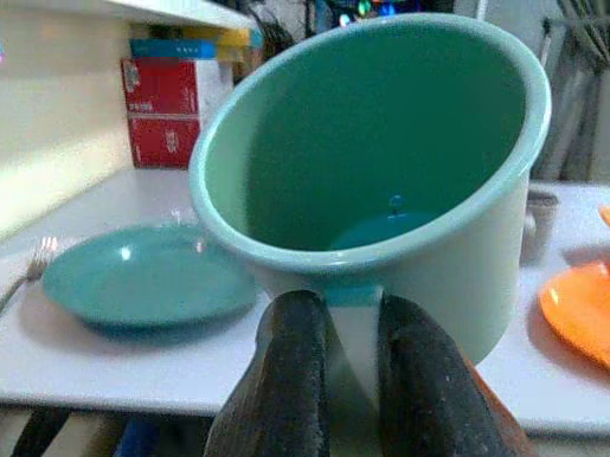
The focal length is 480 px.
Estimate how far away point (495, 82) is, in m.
0.110
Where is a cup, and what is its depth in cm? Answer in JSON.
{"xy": [360, 171], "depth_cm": 15.4}
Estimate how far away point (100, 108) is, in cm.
83.9
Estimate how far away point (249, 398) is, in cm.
6.4
